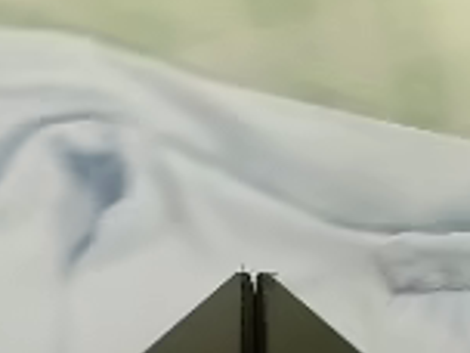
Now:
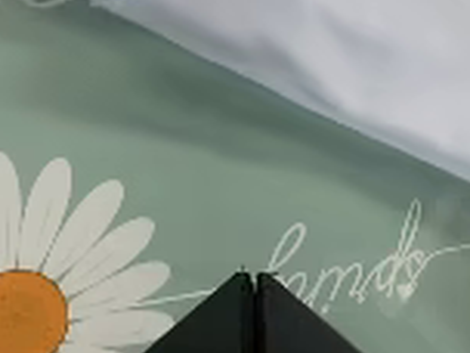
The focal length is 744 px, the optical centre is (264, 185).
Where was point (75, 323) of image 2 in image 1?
out of view
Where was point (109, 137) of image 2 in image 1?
out of view
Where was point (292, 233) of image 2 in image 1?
out of view
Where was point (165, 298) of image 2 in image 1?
out of view
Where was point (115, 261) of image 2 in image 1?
out of view
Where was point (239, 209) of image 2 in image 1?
out of view
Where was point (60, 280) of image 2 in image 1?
out of view
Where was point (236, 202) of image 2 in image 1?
out of view
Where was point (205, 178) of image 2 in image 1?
out of view
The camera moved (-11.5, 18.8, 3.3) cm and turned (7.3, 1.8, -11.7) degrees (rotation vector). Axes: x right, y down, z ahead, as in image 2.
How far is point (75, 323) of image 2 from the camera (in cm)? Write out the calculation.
In image 1: out of view, so can't triangulate
Depth ≈ 27.0 cm
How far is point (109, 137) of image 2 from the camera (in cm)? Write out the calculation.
In image 1: out of view, so can't triangulate
Depth ≈ 27.0 cm
